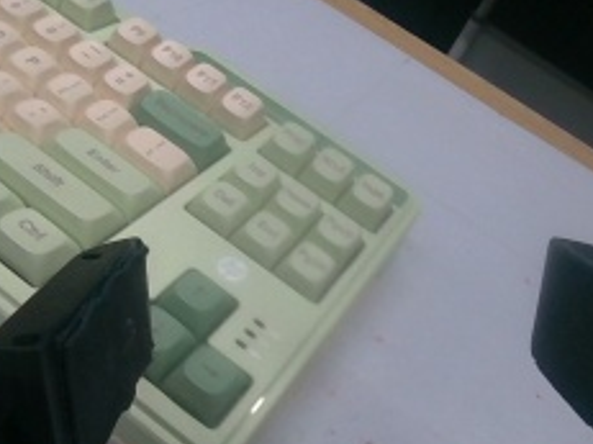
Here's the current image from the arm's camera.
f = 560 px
How far does the spot at <29, 422> lie from the point of view of this shot? Report lengths in mm. Digits only. -> 66
What's the z-distance of the keyboard located at <75, 152> from the camera? Report lengths in mm. Digits only. -> 191
Is the gap between the camera and the spot at <489, 427> smaller than 500mm? Reply YES or NO. -> YES
Give me the depth of the spot at <299, 419>. Report lengths in mm. Digits only. -> 184
Which is at less depth: the spot at <535, 85> or the spot at <350, 234>? -> spot at <350, 234>
depth of the spot at <396, 57>
Report lengths in mm. Digits only. -> 420
does the spot at <322, 165> exceed 100mm in distance from the camera
Reply YES or NO. -> YES
Tell me how far it is between the keyboard located at <75, 152> and the spot at <489, 427>. Report lengths in mm. Digits only. -> 183
